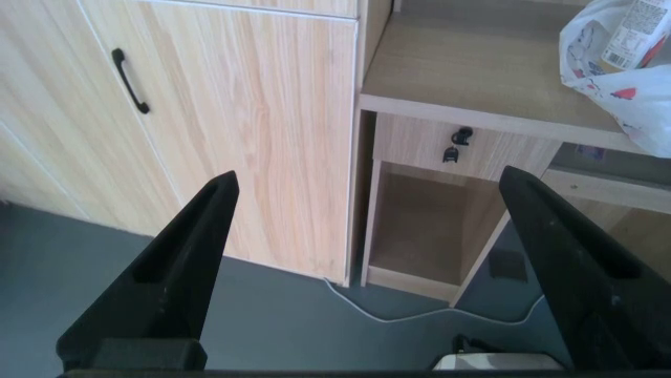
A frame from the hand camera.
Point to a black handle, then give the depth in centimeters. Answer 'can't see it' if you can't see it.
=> column 128, row 83, 61.2 cm
